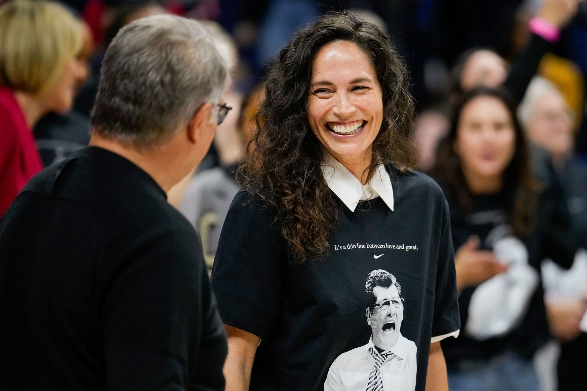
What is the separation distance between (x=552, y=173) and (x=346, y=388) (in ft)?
14.4

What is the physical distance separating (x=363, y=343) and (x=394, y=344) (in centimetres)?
8

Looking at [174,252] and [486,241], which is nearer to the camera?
[174,252]

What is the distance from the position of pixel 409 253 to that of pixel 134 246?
1.28 m

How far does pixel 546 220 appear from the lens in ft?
21.9

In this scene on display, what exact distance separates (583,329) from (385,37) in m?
3.33

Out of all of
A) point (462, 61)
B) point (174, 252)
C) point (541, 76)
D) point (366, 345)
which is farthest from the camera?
point (541, 76)

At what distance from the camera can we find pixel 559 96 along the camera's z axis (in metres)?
9.44

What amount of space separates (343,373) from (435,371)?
0.52m

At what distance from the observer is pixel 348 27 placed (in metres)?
3.88

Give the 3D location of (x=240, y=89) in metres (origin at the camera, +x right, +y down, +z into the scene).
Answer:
(-0.41, -0.82, 12.03)

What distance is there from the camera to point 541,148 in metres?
7.98

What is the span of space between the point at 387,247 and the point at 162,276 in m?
1.20

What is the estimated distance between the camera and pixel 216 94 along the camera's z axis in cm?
298

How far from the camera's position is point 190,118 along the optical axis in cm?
290

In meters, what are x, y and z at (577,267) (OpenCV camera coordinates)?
(1.44, 0.37, 7.88)

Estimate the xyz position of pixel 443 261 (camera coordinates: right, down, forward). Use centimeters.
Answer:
(39, 17, 407)

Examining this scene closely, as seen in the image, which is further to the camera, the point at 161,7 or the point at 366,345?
the point at 161,7

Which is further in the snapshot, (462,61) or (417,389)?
(462,61)

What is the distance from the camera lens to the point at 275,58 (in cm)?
411

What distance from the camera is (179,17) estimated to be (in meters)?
3.03

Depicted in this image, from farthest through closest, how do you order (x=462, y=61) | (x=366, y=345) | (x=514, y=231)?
(x=462, y=61), (x=514, y=231), (x=366, y=345)

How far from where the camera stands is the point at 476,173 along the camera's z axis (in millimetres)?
6455
